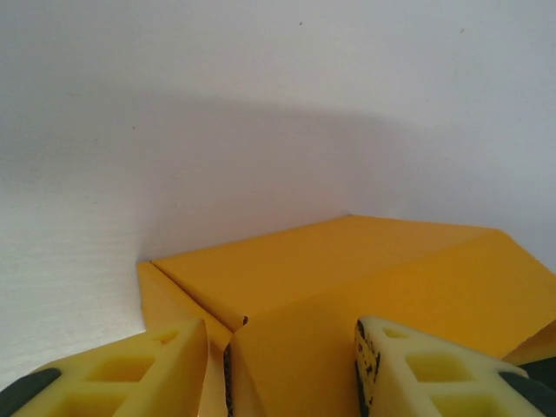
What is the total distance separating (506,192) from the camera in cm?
38.6

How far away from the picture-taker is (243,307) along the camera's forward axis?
0.337 ft

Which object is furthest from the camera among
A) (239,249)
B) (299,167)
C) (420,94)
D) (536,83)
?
(536,83)

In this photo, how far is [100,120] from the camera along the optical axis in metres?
0.156

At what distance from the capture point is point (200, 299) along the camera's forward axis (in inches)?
4.77

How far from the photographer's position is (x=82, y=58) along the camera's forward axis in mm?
149

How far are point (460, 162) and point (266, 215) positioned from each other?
0.728 ft

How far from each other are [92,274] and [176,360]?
109 millimetres

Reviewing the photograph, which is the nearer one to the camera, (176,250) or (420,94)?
(176,250)

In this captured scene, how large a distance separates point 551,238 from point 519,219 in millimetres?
113

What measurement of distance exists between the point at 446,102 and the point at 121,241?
29.1cm

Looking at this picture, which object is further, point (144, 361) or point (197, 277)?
point (197, 277)

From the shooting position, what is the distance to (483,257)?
156 mm

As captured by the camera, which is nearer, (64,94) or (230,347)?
(230,347)

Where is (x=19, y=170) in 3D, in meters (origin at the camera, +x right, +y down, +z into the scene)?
(-0.107, -0.016, 0.141)

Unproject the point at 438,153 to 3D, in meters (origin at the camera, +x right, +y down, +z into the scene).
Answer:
(0.147, -0.050, 0.305)

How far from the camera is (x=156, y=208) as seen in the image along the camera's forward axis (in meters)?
0.173

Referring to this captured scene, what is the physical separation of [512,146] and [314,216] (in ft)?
0.979

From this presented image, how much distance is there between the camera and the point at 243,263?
15.4 centimetres

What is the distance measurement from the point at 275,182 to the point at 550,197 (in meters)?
0.447

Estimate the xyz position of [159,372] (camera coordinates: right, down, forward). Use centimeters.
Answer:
(-2.3, 3.2, 6.7)

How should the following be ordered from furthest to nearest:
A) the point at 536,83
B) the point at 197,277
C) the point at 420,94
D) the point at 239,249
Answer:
1. the point at 536,83
2. the point at 420,94
3. the point at 239,249
4. the point at 197,277

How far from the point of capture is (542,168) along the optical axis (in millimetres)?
436
